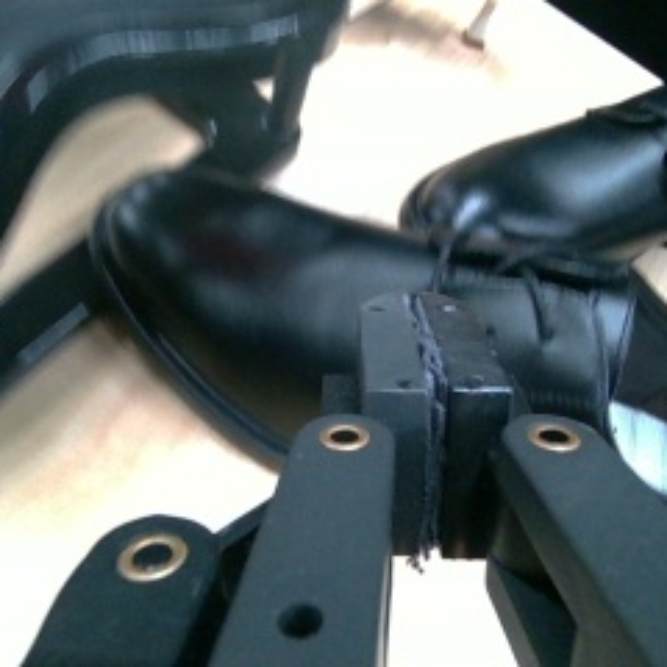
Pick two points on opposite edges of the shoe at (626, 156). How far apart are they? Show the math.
Physical span ≈ 7.5 cm
Edge pixels: (609, 109), (658, 242)
Apparent span = √((658 − 609)² + (242 − 109)²) = 142 px
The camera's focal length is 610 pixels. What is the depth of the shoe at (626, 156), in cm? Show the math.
Distance = focal length × physical span ÷ apparent span = 610 × 7.5 ÷ 142 = 32.2 cm
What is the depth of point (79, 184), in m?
0.275
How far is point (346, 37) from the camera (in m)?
0.383
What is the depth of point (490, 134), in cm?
38.0
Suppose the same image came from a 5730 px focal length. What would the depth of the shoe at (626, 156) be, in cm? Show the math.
Distance = focal length × physical span ÷ apparent span = 5730 × 7.5 ÷ 142 = 302.6 cm
